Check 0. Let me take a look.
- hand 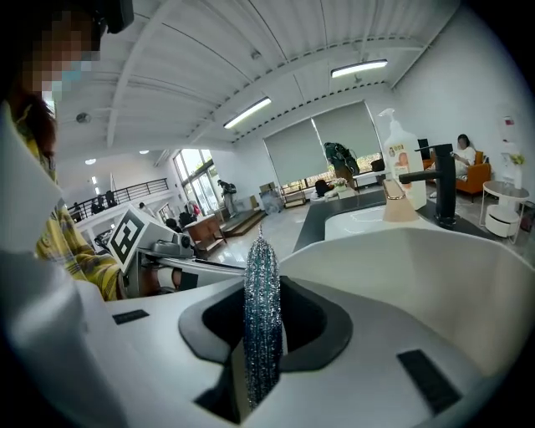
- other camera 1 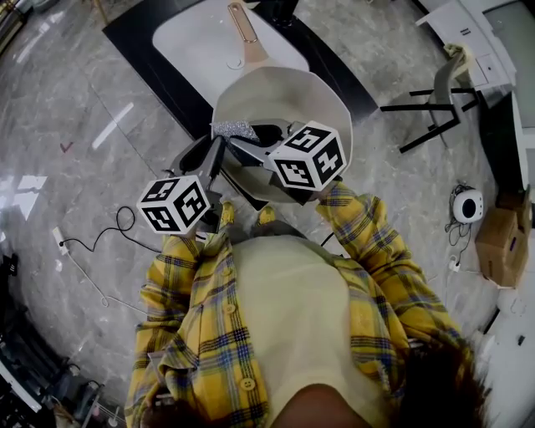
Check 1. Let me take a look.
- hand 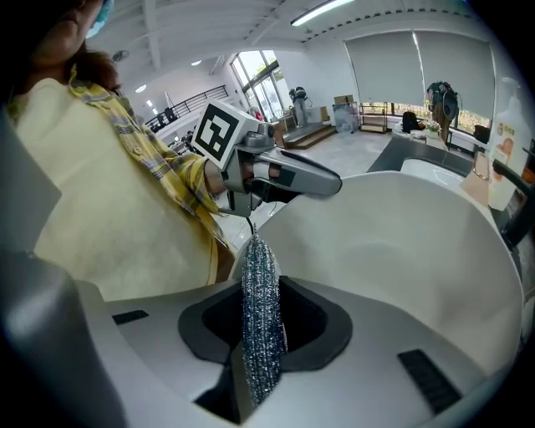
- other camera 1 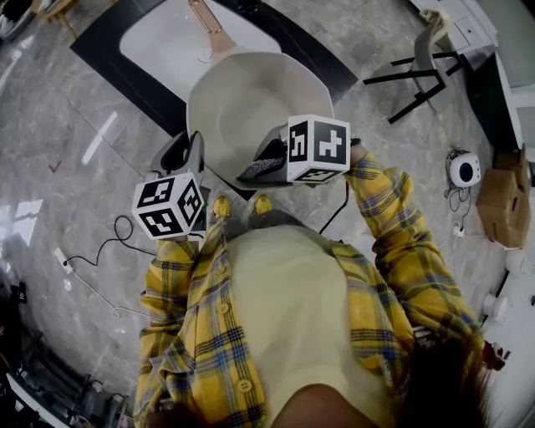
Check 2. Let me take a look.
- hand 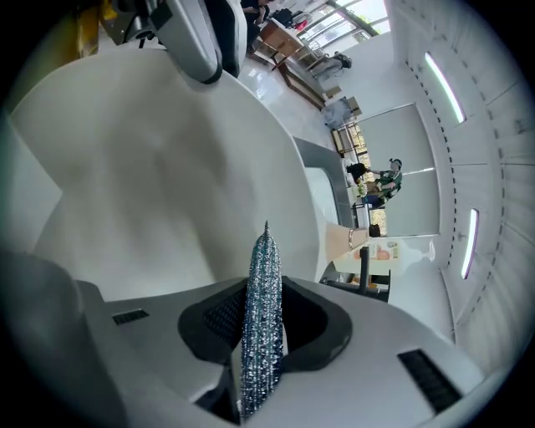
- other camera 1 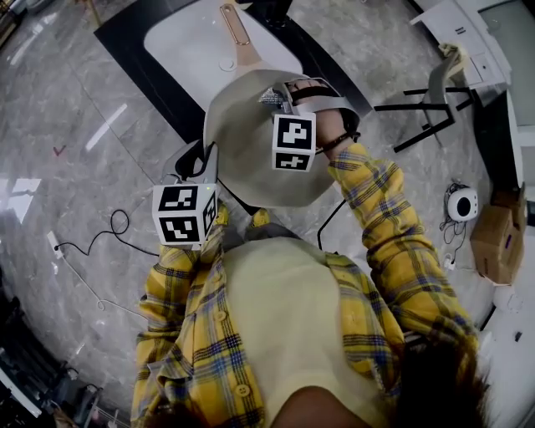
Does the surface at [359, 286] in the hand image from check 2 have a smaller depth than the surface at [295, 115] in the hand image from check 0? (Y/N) Y
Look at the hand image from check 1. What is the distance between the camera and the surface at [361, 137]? 2.45m
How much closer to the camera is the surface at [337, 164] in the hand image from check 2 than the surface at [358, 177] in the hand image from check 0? 2.53m
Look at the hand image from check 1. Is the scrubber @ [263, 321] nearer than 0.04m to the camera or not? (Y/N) N
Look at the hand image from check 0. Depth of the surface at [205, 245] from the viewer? 2.75m
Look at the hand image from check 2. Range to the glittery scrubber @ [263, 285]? 0.08m
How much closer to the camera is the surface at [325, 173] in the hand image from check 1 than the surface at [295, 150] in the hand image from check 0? 3.41m
